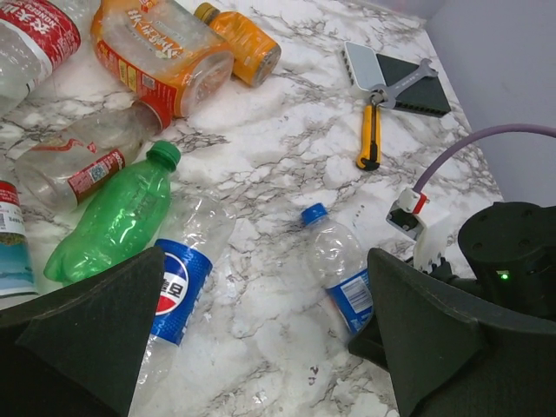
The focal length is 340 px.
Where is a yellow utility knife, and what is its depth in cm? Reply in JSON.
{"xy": [367, 161], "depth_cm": 50.3}
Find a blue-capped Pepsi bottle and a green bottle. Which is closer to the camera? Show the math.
Blue-capped Pepsi bottle: at (336, 261), depth ~ 43.2 cm
Green bottle: at (124, 215), depth ~ 28.4 cm
Depths: 28.4 < 43.2
Closer to the camera: green bottle
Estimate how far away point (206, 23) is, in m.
0.44
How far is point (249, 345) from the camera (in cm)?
34.8
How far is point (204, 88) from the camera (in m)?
0.40
